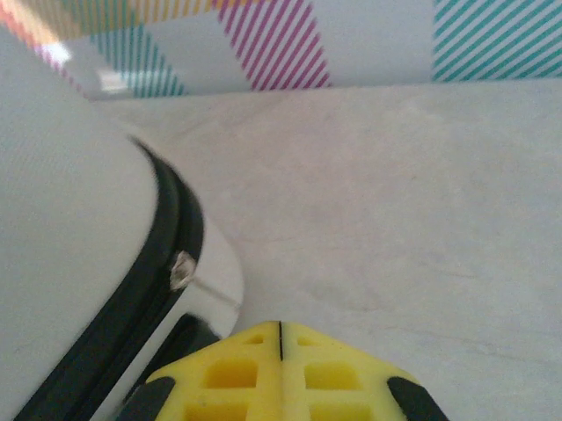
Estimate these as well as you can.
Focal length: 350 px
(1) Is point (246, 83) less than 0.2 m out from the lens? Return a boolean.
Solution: False
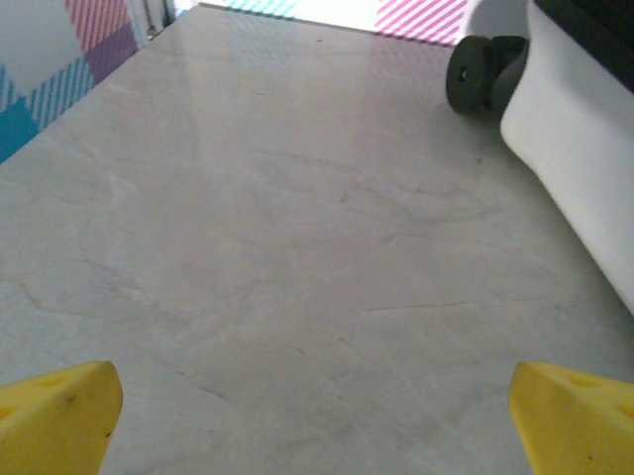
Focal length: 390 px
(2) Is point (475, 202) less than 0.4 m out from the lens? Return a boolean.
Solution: True
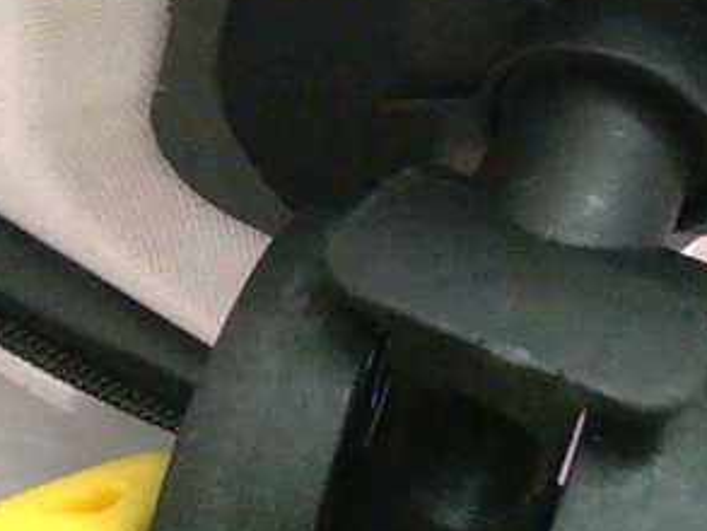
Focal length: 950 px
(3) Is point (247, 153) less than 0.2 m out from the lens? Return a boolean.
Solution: True
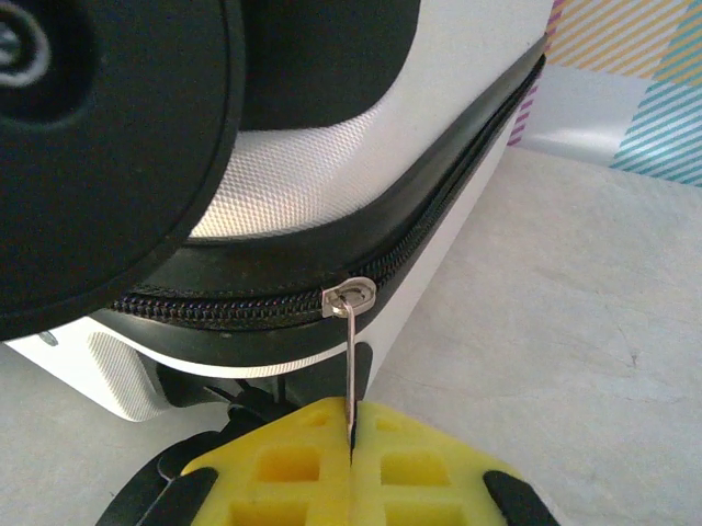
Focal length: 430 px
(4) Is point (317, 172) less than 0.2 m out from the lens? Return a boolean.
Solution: True
